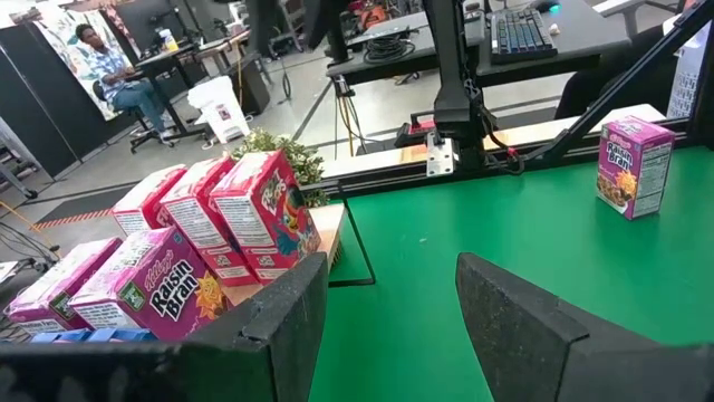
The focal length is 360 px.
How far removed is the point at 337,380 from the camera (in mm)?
427

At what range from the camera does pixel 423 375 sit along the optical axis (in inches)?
15.83

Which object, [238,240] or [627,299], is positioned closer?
[238,240]

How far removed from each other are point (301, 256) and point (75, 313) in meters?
0.18

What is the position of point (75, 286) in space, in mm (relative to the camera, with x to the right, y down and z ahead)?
(-201, 58, 252)

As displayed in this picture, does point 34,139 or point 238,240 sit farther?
point 34,139

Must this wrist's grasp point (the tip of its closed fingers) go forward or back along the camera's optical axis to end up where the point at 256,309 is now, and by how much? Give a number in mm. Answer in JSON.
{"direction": "back", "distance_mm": 41}

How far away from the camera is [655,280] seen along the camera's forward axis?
413 mm

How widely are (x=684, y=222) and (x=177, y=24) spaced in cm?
455.9

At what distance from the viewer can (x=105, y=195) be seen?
353.2cm

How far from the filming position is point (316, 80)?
15.133 feet

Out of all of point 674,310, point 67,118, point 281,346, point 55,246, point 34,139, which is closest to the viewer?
point 281,346

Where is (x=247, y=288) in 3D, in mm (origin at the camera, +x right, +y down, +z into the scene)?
(-118, 88, 376)

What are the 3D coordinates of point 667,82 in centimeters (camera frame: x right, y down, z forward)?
(93.0, -36.9, 108.1)

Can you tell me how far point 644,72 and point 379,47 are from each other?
67.0cm

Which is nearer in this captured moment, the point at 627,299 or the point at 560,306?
the point at 560,306

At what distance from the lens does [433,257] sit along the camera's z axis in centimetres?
54.3

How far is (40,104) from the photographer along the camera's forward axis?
4.22 meters

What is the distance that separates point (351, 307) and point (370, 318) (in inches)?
1.47

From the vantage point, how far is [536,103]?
2.60m

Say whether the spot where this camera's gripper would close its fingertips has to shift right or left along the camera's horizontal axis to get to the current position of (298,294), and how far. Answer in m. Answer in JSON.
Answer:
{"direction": "left", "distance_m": 0.023}

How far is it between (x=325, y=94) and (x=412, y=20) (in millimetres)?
2916

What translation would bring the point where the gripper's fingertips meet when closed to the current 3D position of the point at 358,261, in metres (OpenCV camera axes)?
(-0.013, 0.073, 0.470)

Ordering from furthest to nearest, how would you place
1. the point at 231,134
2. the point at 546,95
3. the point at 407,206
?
the point at 231,134
the point at 546,95
the point at 407,206

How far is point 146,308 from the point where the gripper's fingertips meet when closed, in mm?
210

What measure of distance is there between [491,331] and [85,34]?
571.1cm

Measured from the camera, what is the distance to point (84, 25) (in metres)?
4.25
